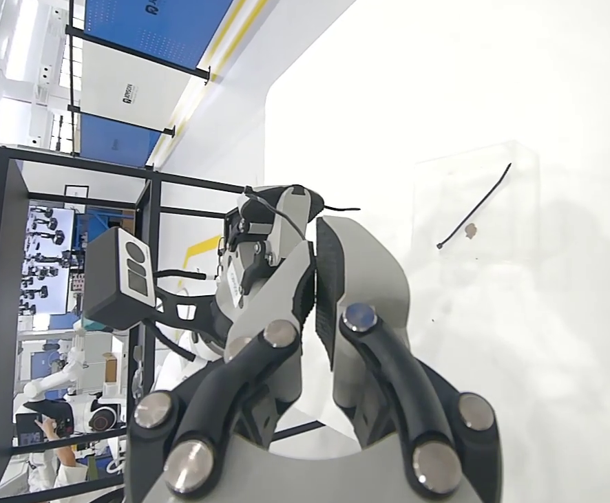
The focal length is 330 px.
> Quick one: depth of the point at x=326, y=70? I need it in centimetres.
About 52.6 centimetres.
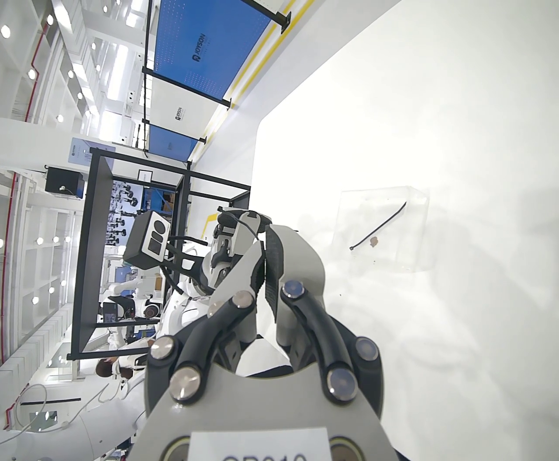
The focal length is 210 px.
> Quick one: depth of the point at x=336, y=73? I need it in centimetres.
About 38.2 centimetres.
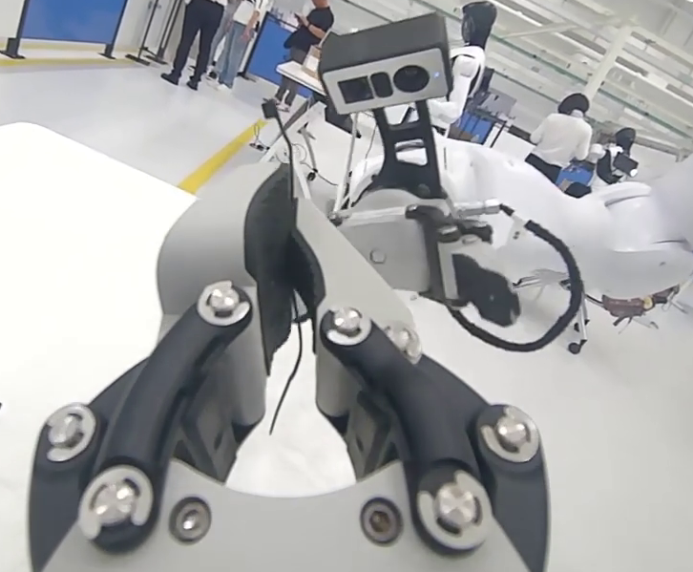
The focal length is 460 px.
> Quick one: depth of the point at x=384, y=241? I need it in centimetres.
About 23.2 centimetres.
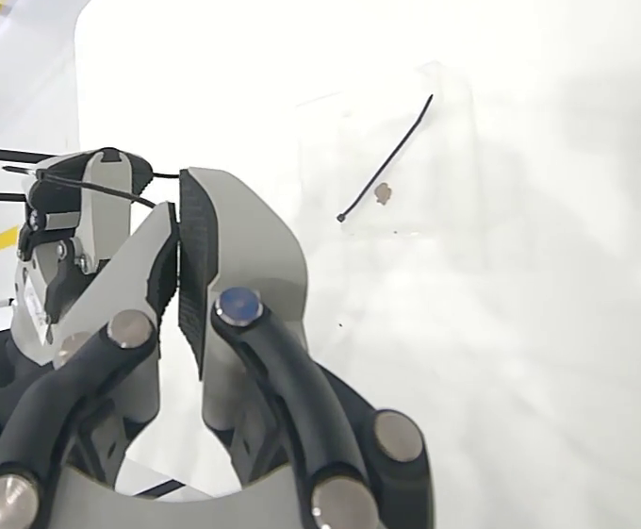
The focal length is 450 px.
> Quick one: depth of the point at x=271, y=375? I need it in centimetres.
About 8.0 centimetres.
